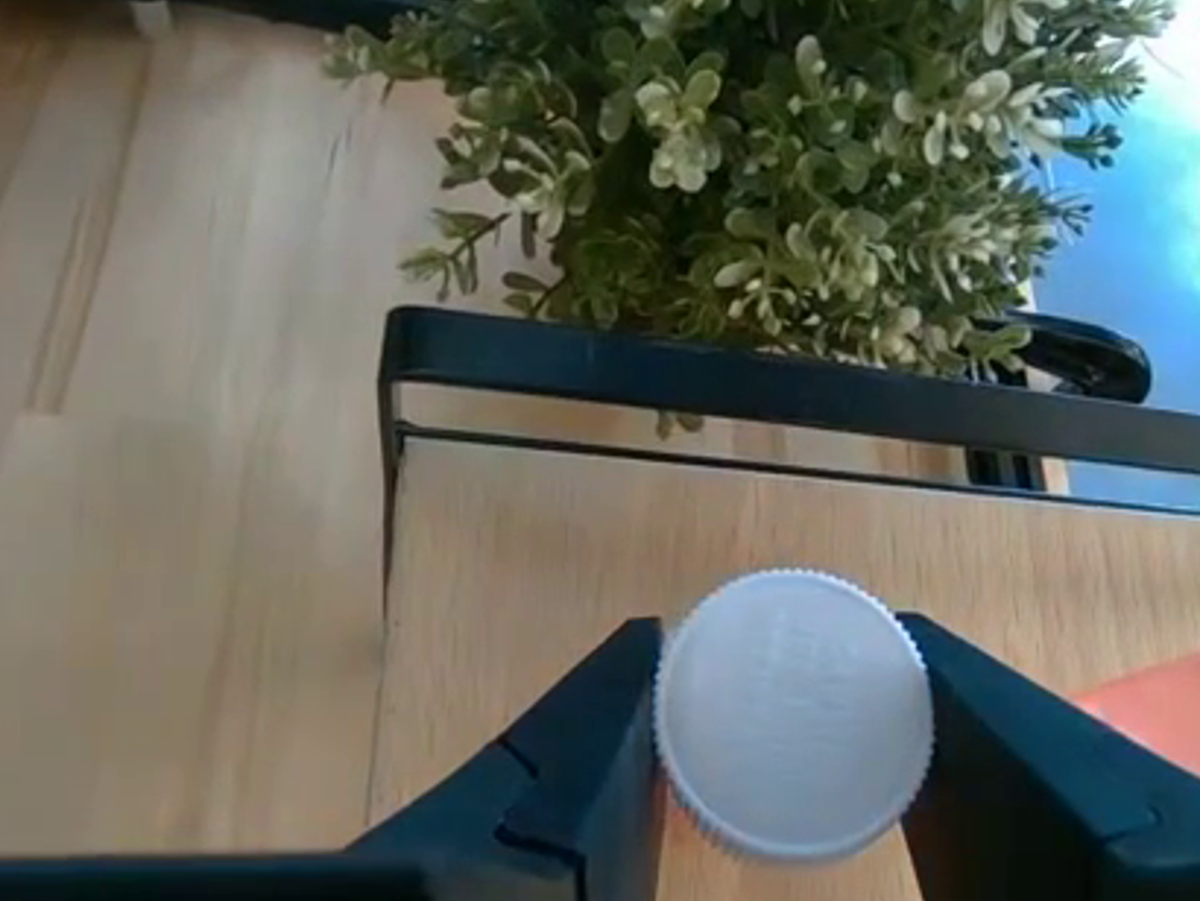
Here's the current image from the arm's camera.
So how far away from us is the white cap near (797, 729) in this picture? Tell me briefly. The white cap near (797, 729) sits about 3.3 inches away.
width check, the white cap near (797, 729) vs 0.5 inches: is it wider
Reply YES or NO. YES
